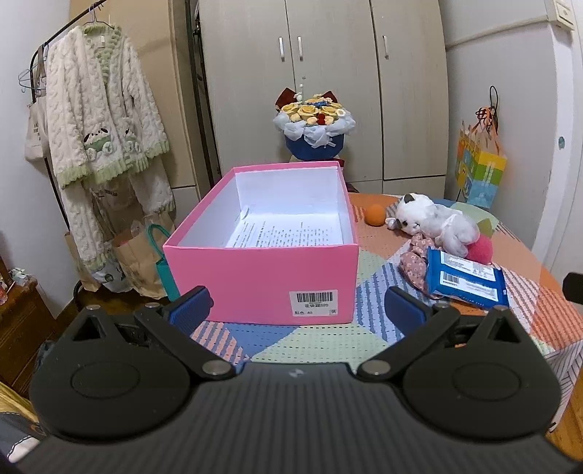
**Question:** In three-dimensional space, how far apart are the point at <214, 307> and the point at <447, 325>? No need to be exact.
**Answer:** Straight line: 27 centimetres.

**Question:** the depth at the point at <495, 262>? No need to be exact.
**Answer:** 35 centimetres from the camera.

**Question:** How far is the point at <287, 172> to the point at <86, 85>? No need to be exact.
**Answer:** It's about 83 centimetres.

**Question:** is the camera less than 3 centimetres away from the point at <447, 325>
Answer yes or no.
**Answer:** no

